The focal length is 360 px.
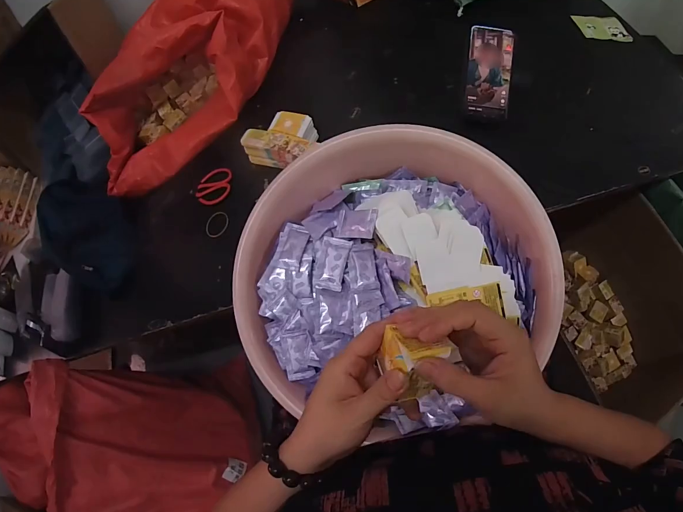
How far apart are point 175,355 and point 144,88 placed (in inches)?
37.03

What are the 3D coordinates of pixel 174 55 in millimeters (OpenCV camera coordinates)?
(-385, -417, 623)

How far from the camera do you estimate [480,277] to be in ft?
1.145

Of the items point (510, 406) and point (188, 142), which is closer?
point (510, 406)

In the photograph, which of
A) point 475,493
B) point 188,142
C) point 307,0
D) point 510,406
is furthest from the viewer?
point 307,0

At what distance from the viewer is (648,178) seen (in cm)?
42.4

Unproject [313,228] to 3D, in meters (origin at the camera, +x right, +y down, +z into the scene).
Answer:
(-0.033, -0.031, 0.410)

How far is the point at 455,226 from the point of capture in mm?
355

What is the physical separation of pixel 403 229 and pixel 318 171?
0.121 m

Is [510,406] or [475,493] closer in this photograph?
[475,493]

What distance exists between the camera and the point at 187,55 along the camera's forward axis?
72.5 cm

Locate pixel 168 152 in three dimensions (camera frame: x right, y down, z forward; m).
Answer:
(-0.361, -0.204, 0.649)

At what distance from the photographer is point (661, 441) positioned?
8.61 inches

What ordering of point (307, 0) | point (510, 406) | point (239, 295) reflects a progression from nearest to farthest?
point (510, 406) → point (239, 295) → point (307, 0)

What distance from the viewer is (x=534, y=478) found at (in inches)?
7.62

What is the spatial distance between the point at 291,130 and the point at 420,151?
26.7 cm

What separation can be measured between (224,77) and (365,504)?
666mm

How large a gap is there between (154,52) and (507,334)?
746mm

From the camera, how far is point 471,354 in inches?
10.97

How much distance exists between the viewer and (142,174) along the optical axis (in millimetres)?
649

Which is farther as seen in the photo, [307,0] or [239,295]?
[307,0]

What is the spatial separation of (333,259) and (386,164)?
0.132 metres

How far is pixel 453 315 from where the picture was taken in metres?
0.237
